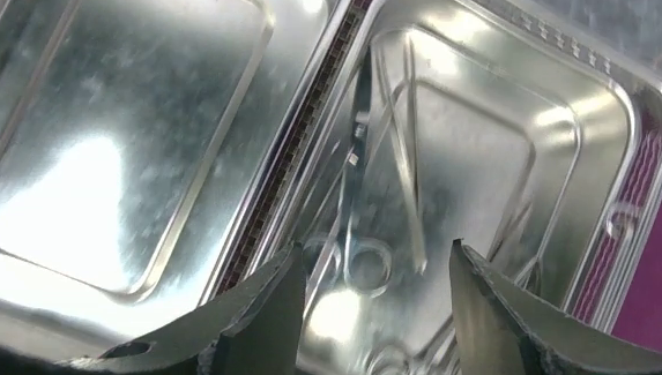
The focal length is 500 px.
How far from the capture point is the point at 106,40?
265mm

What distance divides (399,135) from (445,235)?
0.208 ft

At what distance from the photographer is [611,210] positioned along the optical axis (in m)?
0.245

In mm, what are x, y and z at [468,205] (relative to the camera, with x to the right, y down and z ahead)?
(81, 11, 285)

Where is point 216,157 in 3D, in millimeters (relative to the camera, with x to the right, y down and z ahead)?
(-59, -16, 270)

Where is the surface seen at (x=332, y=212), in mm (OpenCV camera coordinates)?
(1, 14, 274)

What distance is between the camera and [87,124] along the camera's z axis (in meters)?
0.264

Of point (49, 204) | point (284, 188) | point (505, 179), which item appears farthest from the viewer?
point (505, 179)

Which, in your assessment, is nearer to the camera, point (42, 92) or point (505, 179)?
point (42, 92)

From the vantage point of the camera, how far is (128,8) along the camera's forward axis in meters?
0.267

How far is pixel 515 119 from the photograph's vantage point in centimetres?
28.9

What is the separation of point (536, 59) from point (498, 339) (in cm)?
21.3

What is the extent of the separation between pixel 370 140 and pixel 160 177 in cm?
11.2

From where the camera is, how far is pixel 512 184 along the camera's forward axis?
28.8 cm

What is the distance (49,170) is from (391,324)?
19.4cm

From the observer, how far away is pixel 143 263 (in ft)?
0.873

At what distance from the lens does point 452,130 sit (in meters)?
0.284

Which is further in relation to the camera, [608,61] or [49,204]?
[49,204]

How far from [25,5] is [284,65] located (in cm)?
12.7

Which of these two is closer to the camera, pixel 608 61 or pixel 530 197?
pixel 608 61

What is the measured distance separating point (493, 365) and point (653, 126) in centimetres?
21.5

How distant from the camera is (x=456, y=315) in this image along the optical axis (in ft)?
0.435

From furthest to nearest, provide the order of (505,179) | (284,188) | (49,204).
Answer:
(505,179), (49,204), (284,188)
